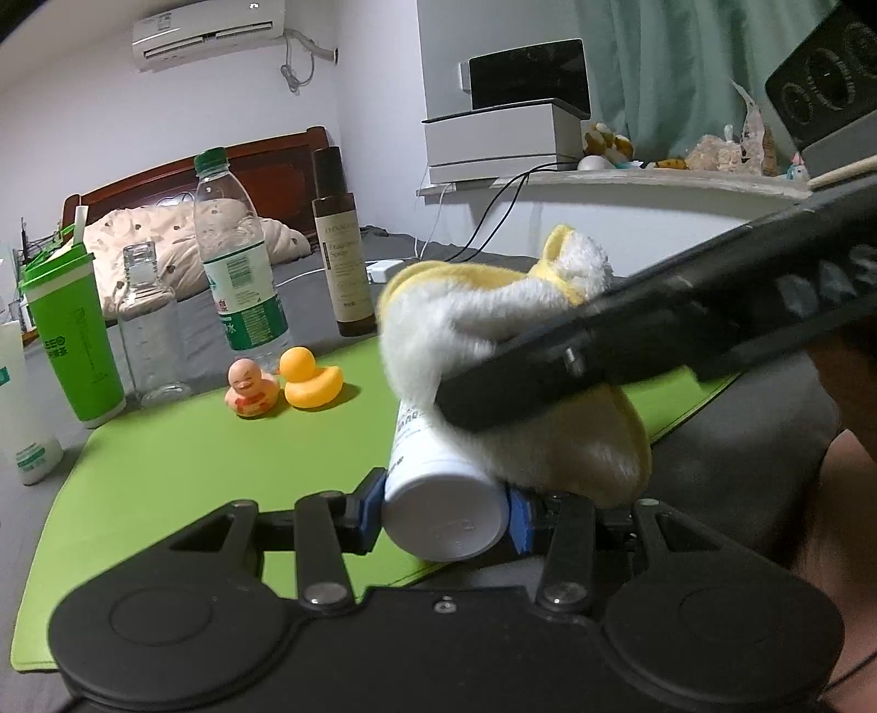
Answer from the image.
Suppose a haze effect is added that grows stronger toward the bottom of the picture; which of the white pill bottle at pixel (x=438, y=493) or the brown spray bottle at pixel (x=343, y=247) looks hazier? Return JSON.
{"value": "the white pill bottle"}

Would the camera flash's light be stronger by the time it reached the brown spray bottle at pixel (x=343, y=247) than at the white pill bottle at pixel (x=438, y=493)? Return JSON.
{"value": "no"}

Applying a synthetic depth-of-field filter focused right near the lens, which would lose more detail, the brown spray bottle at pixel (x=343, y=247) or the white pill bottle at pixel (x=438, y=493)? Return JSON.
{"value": "the brown spray bottle"}

